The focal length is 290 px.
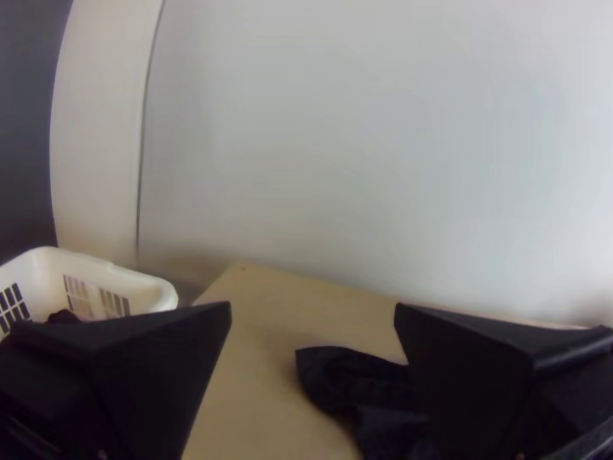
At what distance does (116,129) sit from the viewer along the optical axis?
2.154 feet

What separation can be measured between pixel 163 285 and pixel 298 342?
195mm

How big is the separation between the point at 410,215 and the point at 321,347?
0.34 meters

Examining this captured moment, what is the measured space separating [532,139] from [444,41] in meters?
0.26

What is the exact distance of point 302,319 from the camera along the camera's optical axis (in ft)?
1.25

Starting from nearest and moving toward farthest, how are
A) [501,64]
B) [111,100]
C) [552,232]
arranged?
[501,64]
[552,232]
[111,100]

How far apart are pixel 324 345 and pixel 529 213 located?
1.620ft

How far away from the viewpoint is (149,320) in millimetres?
65

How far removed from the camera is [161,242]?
2.320 ft

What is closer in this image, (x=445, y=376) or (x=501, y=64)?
(x=445, y=376)

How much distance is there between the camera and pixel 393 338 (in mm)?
360

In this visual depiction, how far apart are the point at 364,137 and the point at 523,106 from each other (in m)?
0.34

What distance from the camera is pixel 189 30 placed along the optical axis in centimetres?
53.1

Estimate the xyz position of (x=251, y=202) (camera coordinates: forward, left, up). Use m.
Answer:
(0.610, 0.116, 0.058)

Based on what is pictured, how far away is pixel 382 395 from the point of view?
0.824ft

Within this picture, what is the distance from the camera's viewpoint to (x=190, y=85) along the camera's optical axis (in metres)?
0.57

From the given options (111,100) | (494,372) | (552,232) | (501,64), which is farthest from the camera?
(111,100)

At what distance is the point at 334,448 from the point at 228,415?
98 millimetres

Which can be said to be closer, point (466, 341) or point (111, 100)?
point (466, 341)

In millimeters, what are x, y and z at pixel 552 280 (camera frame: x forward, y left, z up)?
(498, -574, -115)

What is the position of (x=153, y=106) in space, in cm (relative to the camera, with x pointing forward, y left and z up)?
(60.7, 37.6, 30.4)

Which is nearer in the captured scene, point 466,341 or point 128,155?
point 466,341

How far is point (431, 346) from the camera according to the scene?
79mm
